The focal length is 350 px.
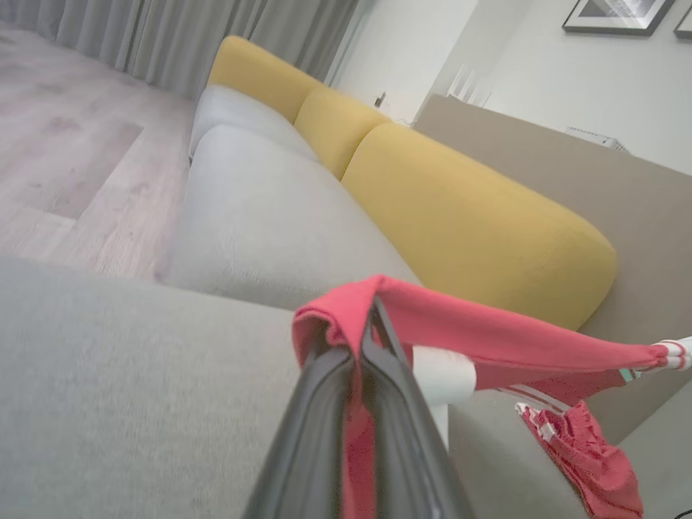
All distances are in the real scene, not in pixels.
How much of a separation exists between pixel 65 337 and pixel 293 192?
2.380 feet

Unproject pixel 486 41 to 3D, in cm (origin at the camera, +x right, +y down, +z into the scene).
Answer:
(70.8, -110.1, 177.4)

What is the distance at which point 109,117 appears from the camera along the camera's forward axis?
1.865 m

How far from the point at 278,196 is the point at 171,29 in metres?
2.944

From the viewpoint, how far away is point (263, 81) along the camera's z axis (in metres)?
2.488

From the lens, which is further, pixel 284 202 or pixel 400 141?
pixel 400 141

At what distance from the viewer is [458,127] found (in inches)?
61.40

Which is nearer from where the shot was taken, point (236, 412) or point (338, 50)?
point (236, 412)

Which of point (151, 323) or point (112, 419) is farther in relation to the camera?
point (151, 323)

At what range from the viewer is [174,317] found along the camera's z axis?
35.6 centimetres

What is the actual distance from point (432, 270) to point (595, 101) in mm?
1053

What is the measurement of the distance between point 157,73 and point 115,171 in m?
2.170

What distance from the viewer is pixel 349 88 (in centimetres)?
280.5

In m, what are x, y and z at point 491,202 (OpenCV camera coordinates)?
(0.368, -0.145, 0.885)

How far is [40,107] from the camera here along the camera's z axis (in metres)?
1.567

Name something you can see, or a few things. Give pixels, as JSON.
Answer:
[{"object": "red cloth", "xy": [504, 339]}]

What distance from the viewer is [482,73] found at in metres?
1.849

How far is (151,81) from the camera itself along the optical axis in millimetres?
3039
